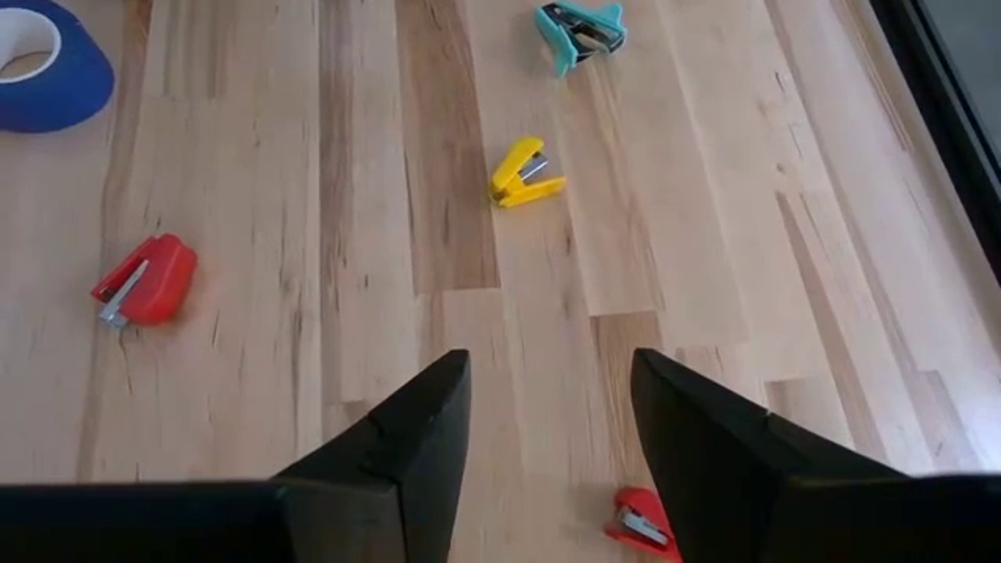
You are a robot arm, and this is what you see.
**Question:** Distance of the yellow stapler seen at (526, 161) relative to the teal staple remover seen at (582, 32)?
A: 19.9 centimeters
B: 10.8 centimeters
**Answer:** B: 10.8 centimeters

